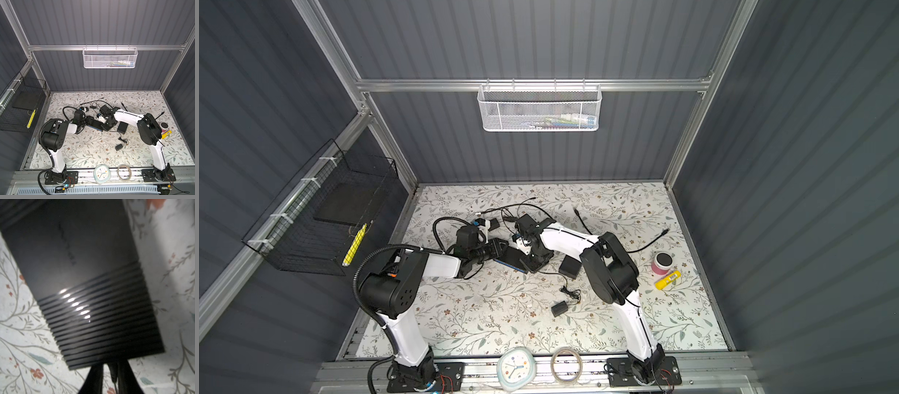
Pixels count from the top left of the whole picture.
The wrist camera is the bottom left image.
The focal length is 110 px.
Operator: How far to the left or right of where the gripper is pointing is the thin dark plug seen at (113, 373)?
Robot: right 0.3 centimeters
